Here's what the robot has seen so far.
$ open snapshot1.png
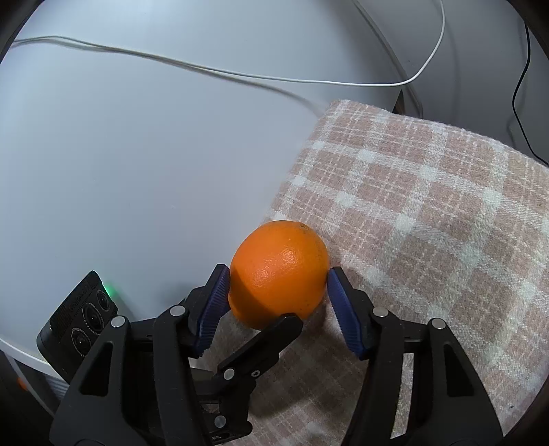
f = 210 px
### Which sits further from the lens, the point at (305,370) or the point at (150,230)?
The point at (150,230)

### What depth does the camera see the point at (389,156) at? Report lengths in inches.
4.8 in

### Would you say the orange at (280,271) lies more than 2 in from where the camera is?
Yes

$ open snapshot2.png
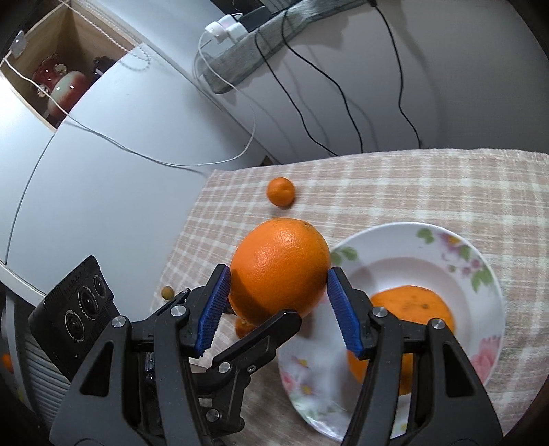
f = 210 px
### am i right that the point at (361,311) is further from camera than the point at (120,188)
No

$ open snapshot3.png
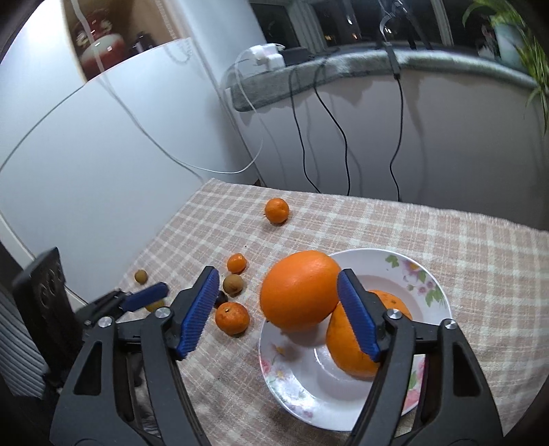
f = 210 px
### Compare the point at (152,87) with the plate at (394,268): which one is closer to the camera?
The plate at (394,268)

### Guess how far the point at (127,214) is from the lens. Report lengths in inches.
15.1 in

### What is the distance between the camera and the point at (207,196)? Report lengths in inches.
18.7 in

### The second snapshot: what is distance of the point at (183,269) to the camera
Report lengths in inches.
14.7 in

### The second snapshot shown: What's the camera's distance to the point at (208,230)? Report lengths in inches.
15.1 in

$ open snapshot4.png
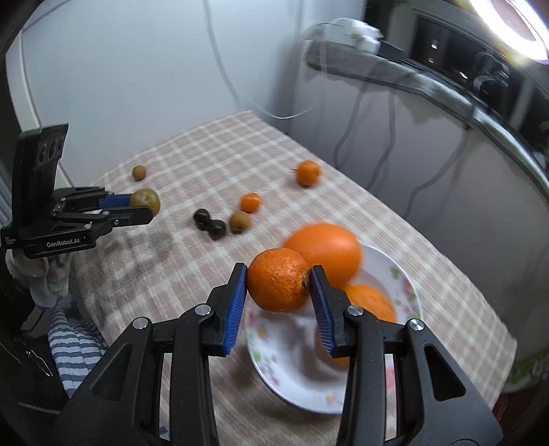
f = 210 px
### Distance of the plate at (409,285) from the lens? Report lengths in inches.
7.4 in

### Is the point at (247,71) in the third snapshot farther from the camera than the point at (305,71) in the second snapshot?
Yes

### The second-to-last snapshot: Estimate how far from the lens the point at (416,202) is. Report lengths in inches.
17.1 in

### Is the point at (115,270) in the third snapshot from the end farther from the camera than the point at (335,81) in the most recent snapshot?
No

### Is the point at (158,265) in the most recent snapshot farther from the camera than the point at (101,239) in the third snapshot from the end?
No

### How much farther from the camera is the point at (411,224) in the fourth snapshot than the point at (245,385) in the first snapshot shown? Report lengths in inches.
15.3 in

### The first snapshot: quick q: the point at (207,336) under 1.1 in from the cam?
No

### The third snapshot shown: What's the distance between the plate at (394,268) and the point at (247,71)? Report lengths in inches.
23.8 in

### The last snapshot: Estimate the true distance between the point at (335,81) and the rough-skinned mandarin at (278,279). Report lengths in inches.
19.9 in

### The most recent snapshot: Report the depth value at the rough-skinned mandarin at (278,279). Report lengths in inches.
4.2 in

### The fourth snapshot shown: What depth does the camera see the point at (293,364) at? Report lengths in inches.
6.2 in

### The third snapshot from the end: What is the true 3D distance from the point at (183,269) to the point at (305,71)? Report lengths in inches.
17.7 in

